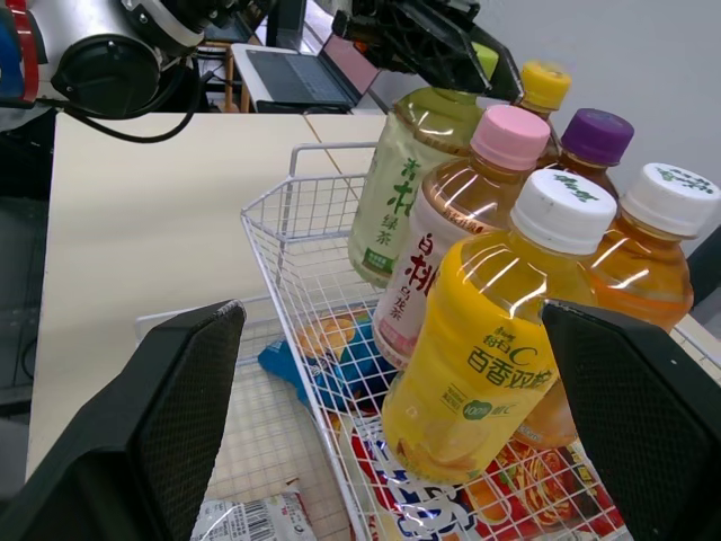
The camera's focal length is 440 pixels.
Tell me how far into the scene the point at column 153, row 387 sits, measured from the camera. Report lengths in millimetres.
About 63 millimetres
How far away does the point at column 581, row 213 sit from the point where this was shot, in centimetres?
About 14 centimetres
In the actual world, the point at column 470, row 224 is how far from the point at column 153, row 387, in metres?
About 0.17 metres
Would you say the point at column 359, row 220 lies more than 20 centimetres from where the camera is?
Yep
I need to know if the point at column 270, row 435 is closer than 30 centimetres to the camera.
Nope
